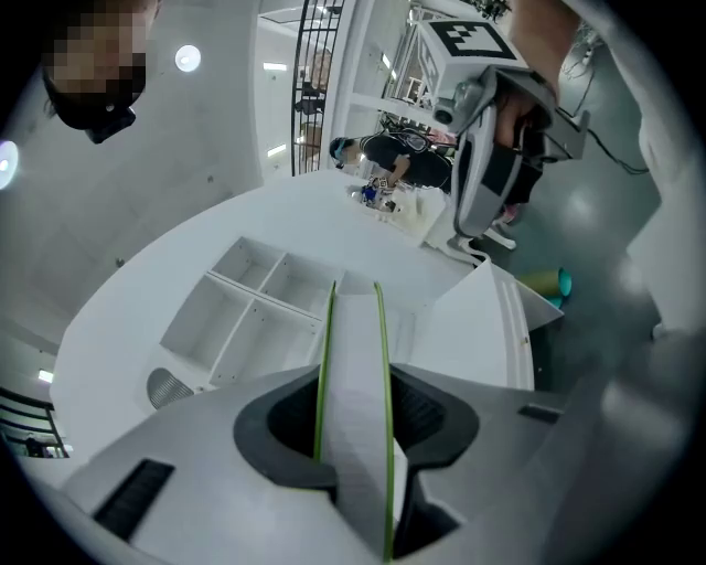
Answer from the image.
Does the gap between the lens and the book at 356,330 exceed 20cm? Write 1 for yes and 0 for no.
0
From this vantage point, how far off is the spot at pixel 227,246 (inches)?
30.4in
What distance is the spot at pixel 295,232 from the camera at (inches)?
49.6in
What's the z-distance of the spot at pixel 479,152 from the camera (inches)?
3.7in
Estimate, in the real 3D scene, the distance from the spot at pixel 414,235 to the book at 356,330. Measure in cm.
158.4cm
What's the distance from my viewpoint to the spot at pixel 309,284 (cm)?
103.2cm
